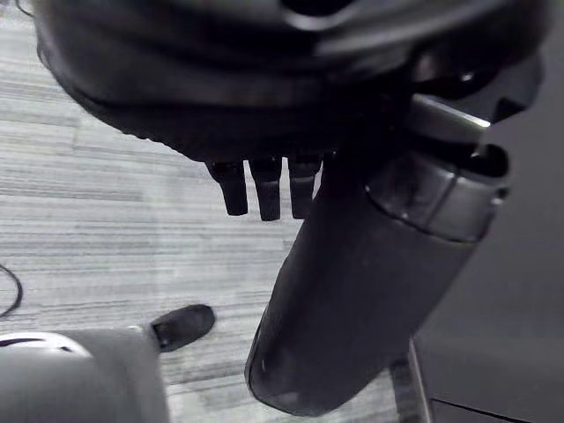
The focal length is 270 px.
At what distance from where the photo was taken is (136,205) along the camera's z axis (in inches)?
24.77

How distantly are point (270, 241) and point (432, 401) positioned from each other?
1.541ft

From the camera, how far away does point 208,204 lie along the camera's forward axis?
0.689 meters

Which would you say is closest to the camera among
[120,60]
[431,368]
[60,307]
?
[120,60]

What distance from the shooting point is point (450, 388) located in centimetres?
36.5

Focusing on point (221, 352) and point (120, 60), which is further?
point (221, 352)

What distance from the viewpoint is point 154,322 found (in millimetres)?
555

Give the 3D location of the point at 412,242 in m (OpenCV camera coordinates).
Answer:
(0.024, 0.004, 0.054)

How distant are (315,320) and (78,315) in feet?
2.137

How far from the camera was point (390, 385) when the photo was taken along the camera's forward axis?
1.830 ft

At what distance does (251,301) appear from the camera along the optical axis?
648 millimetres

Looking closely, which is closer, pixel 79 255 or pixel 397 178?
pixel 397 178

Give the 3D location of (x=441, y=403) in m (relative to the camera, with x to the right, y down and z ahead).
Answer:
(0.203, 0.251, 0.376)

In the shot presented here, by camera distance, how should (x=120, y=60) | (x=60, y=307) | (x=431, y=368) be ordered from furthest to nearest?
(x=60, y=307) > (x=431, y=368) > (x=120, y=60)

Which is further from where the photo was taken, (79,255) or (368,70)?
(79,255)

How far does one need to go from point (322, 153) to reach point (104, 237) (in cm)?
67.1

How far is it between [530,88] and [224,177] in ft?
0.380

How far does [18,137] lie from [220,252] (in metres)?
0.518

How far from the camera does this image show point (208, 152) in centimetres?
7.4

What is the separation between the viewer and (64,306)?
528 mm

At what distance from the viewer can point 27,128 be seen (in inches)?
23.87

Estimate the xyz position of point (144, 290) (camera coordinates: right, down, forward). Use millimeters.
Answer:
(-325, 145, 580)

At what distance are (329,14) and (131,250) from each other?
26.49 inches
